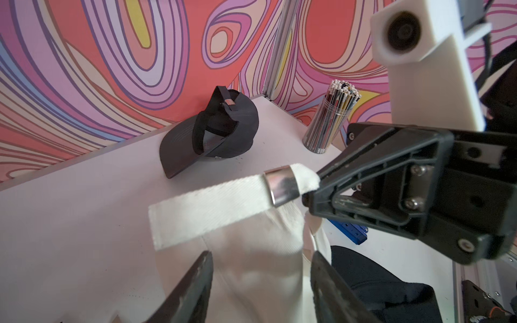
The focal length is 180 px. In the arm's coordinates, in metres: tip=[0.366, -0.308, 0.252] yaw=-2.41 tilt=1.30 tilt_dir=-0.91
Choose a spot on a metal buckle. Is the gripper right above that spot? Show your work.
Metal buckle: at (281, 185)
Going straight down, the gripper lands: below the picture
Gap right in the picture ≈ 0.005 m
Gap up in the picture ≈ 0.026 m
Picture right, in the arm's axes = (cos(yaw), sin(yaw)) = (cos(-2.41), sin(-2.41)) = (-0.744, -0.668)
Picture up, in the arm's axes = (-sin(yaw), cos(yaw)) = (0.668, -0.744)
Move = gap right * picture right + gap up * picture up = 0.005 * (-0.744, -0.668) + 0.026 * (0.668, -0.744) = (0.014, -0.023) m
New position = tip + move = (0.366, -0.308) + (0.014, -0.023) = (0.380, -0.331) m
Distance to move = sqrt(0.014^2 + (-0.023)^2) = 0.027 m
Lined up (within 0.02 m)? 0.027 >= 0.02, so no
